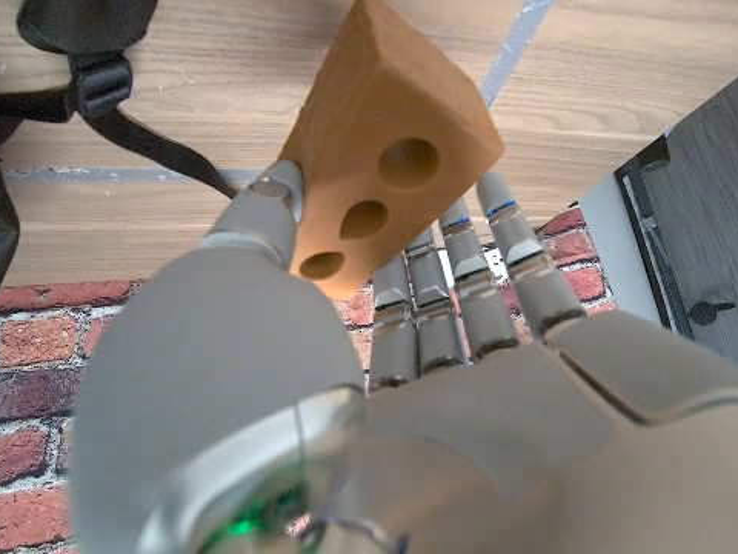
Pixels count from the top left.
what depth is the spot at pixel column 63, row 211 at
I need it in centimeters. Its depth is about 37.3 centimeters.
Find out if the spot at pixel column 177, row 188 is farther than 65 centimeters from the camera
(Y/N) N.
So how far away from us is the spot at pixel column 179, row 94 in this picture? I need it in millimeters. It's roughly 253 millimeters from the lens.
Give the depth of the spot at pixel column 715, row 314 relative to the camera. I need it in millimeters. It's roughly 1203 millimeters from the lens.
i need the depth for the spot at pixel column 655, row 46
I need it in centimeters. About 24.3 centimeters from the camera.
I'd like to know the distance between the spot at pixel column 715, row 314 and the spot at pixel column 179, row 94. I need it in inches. Somewhere around 68.9 inches.
